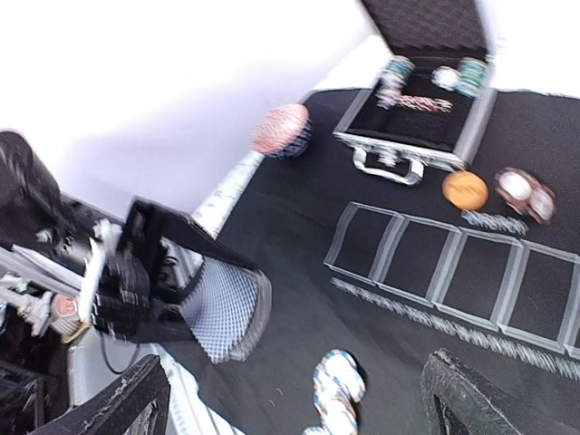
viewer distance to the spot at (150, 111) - 0.56 m
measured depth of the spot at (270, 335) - 0.39 m
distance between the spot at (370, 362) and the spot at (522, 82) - 0.45 m
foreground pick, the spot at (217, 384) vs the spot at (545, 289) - the spot at (545, 289)
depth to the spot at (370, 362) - 0.30 m
